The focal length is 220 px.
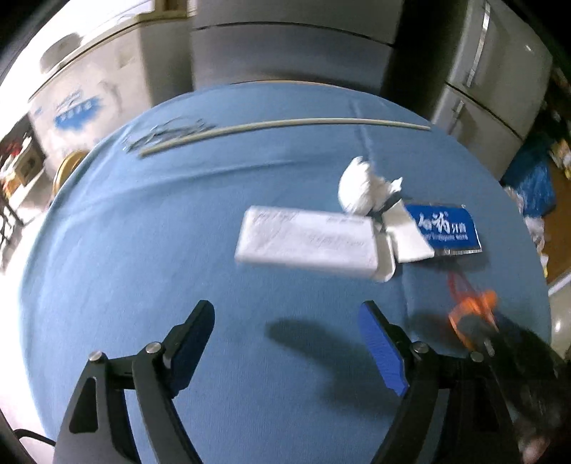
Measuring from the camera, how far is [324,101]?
0.357 m

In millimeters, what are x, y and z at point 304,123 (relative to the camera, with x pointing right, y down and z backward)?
(27, -177, -287)

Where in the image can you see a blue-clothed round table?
[143,250]

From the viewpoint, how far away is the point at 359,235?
160mm

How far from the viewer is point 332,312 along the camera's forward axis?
0.472 ft

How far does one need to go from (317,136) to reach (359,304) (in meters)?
0.225

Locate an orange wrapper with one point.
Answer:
(470, 307)

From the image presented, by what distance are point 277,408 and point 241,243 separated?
4.45 inches

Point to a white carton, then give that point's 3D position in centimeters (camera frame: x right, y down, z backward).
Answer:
[306,245], at (1.5, 0.0, -15.4)

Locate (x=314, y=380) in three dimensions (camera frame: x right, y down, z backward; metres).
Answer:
(0.018, 0.085, -0.118)

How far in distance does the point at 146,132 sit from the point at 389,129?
1.336 feet

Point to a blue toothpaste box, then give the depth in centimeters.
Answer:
(444,228), 14.8 centimeters

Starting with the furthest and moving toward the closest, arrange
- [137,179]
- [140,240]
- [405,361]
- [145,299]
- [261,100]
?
[261,100]
[137,179]
[140,240]
[145,299]
[405,361]

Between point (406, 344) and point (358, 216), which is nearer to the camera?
point (406, 344)

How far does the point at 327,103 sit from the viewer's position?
0.353 m

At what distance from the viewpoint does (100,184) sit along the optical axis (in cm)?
20.1

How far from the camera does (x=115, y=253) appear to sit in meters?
0.153

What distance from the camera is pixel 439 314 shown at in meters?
0.144

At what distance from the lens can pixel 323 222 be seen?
165 millimetres

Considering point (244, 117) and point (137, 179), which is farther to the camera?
point (244, 117)

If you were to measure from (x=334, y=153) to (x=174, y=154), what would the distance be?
19.9 centimetres
